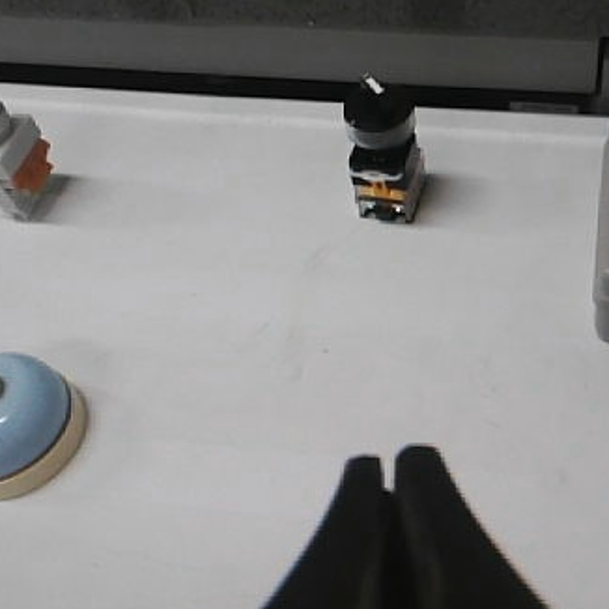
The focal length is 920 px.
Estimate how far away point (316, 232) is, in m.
0.479
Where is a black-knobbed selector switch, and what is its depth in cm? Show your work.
Location: (380, 111)
Edge pixels: (351, 152), (416, 145)
Size in pixels = sqrt((416 - 351)^2 + (152 - 145)^2) = 65 px
Actual size: about 3.2 cm
Distance = focal length * actual size / size in pixels = 920 * 3.2 / 65 = 45.3 cm
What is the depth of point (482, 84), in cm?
52.5
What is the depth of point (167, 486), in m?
0.392
